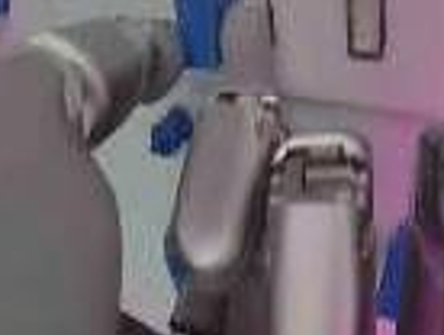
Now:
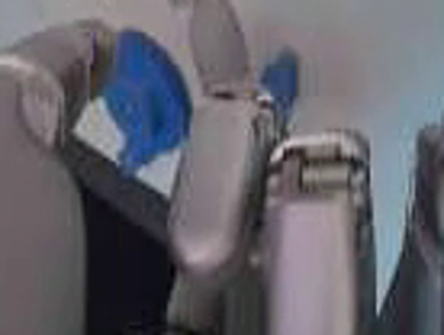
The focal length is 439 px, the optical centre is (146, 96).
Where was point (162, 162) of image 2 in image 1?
out of view
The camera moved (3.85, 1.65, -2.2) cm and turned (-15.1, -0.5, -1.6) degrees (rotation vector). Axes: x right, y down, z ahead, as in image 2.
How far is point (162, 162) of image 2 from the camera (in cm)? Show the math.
In image 1: out of view, so can't triangulate
Estimated depth ≈ 29.1 cm
